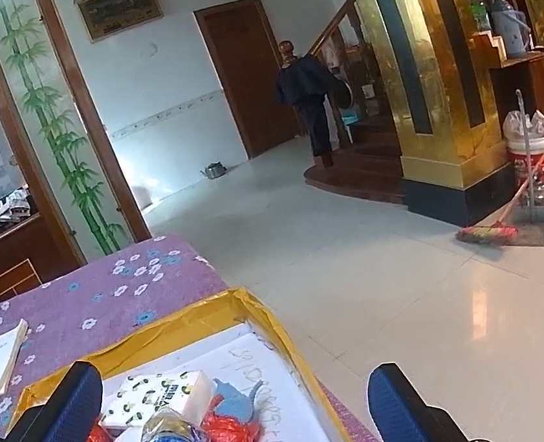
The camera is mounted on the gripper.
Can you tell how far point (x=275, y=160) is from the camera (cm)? 454 centimeters.
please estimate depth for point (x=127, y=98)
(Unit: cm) 426 centimeters.
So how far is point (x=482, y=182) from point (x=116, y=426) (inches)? 82 inches.
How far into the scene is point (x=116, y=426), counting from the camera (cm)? 24 centimeters.
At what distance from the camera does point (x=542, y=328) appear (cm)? 112 centimeters.
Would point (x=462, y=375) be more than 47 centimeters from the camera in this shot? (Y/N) Y.
